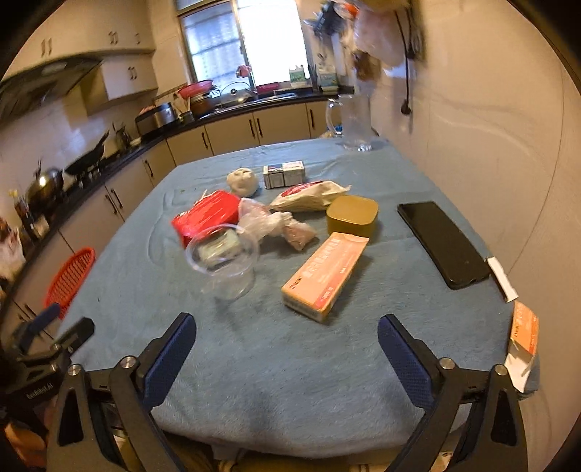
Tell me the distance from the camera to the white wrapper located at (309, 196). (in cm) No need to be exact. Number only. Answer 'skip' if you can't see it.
31
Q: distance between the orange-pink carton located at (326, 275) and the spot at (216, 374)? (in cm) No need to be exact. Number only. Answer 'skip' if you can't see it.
14
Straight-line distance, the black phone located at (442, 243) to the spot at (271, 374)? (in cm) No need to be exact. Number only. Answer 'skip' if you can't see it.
26
